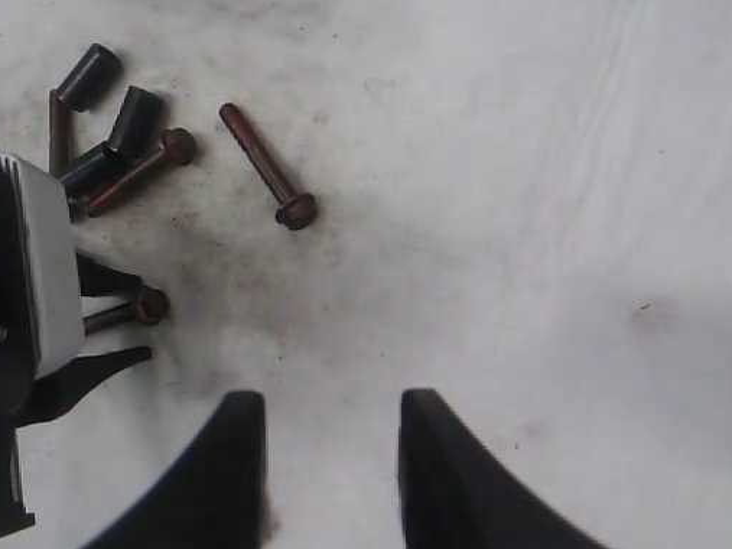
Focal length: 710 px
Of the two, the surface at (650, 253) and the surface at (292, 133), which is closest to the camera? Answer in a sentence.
Of the surface at (650, 253) and the surface at (292, 133), the one in front from the camera's view is the surface at (650, 253).
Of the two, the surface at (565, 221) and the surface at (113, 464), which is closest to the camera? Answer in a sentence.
Of the surface at (565, 221) and the surface at (113, 464), the one in front from the camera's view is the surface at (565, 221).
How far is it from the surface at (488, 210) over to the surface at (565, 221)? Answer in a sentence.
The surface at (488, 210) and the surface at (565, 221) sit about 3 cm from each other.
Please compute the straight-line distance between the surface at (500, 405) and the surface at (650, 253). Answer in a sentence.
The surface at (500, 405) and the surface at (650, 253) sit about 9 cm from each other.
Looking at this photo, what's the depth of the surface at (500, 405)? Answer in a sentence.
The surface at (500, 405) appears at a camera distance of 31 cm.
